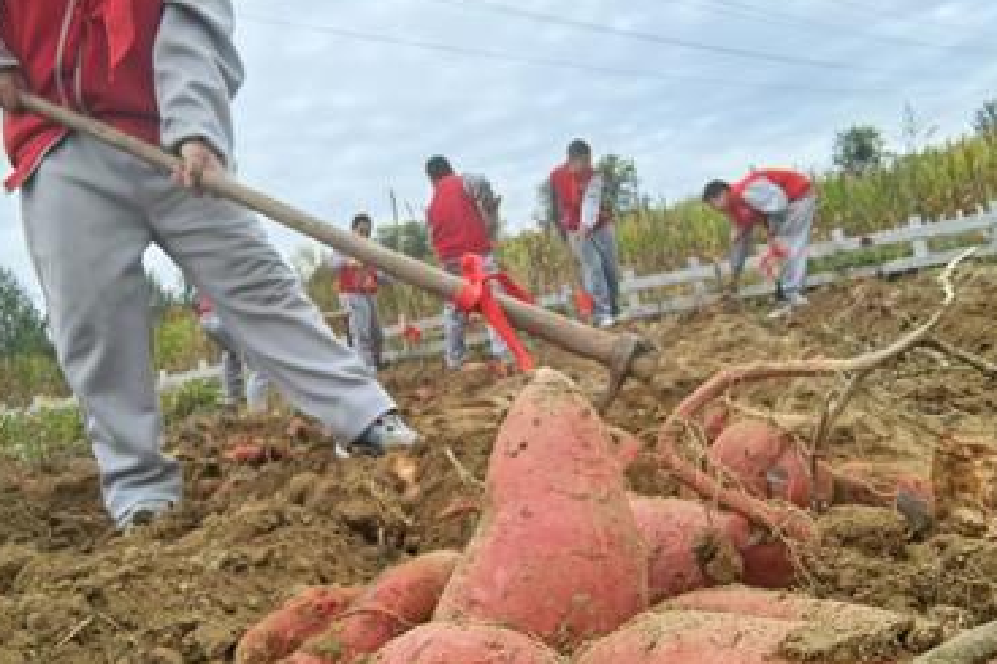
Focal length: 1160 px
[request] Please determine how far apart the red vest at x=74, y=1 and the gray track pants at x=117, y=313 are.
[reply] 57.6 centimeters.
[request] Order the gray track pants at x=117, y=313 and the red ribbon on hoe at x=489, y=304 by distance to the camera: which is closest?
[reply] The red ribbon on hoe.
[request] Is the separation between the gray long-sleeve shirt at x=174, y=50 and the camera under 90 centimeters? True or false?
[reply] False.
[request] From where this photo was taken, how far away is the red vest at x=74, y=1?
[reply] 212.0 centimeters.
